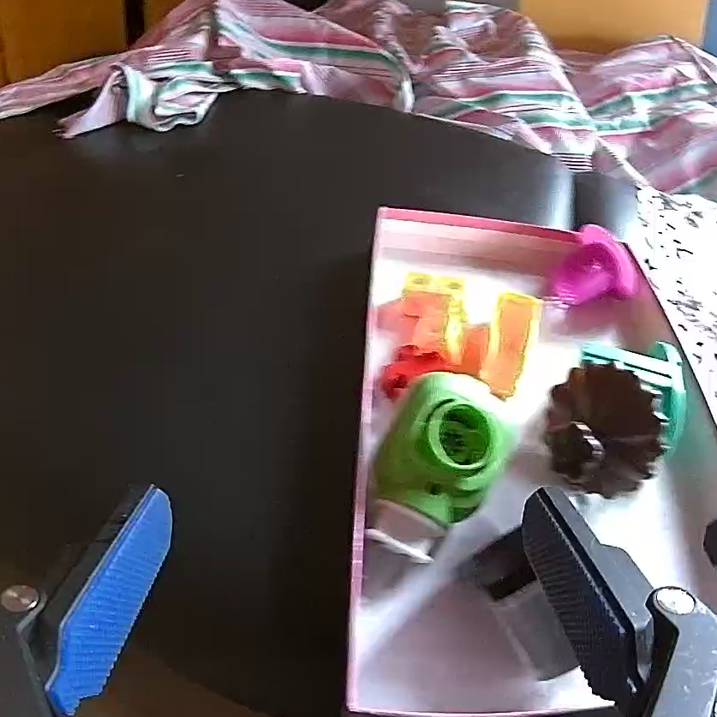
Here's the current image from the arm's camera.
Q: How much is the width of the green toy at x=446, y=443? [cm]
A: It measures about 4.8 cm.
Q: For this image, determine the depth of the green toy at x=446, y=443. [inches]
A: Maybe 8.1 in.
